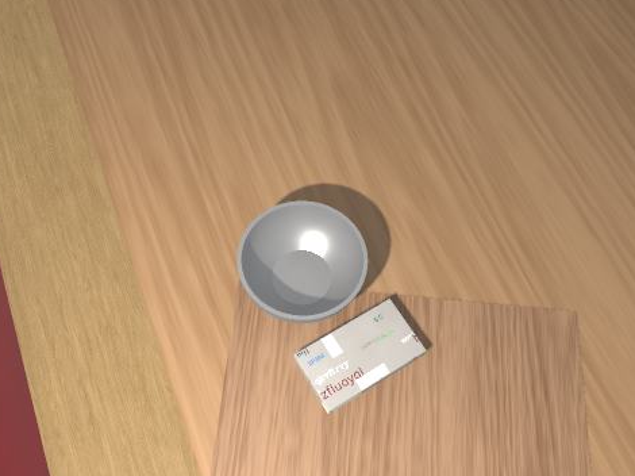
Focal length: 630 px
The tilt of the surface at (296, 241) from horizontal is 39°.
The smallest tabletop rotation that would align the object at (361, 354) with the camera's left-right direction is 32°.
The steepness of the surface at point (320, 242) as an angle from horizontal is 41°.
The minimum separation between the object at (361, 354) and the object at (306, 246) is 1.5 centimeters.
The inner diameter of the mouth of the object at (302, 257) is 10.2 centimeters.
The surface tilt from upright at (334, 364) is 90°.
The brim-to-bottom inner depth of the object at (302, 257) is 4.0 centimeters.
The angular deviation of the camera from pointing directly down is 27°.
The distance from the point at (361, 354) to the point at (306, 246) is 11.3 centimeters.
